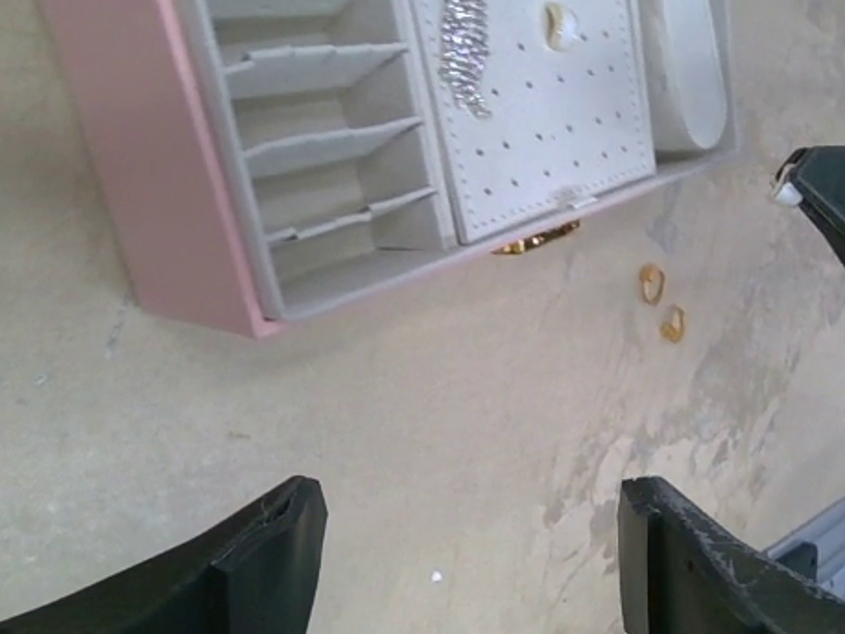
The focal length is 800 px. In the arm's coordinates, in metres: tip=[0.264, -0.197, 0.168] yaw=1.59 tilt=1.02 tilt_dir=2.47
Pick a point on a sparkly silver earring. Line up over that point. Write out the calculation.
Sparkly silver earring: pixel (464, 19)
Spot straight below the gripper: (144, 395)
Gap right in the image ~ 0.062 m
Gap up in the image ~ 0.114 m
Image right, in the arm's axes = (cos(yaw), sin(yaw)) = (cos(1.59), sin(1.59)) = (-0.019, 1.000)
Image up, in the arm's axes = (-sin(yaw), cos(yaw)) = (-1.000, -0.019)
Move = gap right * image right + gap up * image up = 0.062 * (-0.019, 1.000) + 0.114 * (-1.000, -0.019) = (-0.115, 0.060) m
New position = tip + move = (0.264, -0.197) + (-0.115, 0.060) = (0.149, -0.137) m
Length of the move = sqrt((-0.115)**2 + 0.060**2) = 0.130 m
Lined up before the move (within 0.02 m)? 0.130 >= 0.02, so no
